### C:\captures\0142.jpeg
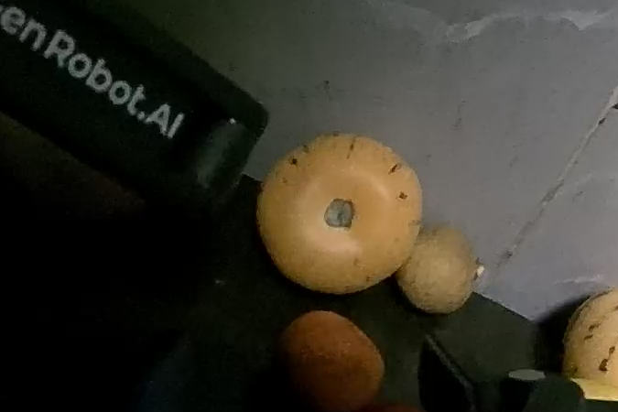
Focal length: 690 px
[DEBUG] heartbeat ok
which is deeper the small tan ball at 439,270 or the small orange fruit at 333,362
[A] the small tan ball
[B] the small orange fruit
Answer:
[A]
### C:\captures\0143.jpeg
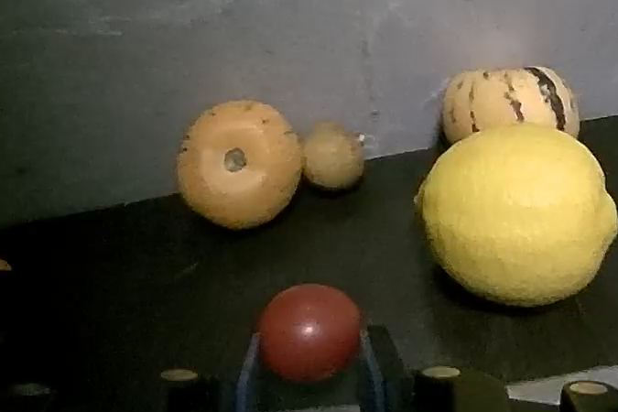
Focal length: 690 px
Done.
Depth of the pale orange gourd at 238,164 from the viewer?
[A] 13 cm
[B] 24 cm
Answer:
[B]
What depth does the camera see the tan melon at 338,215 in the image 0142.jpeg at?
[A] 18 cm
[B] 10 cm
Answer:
[A]
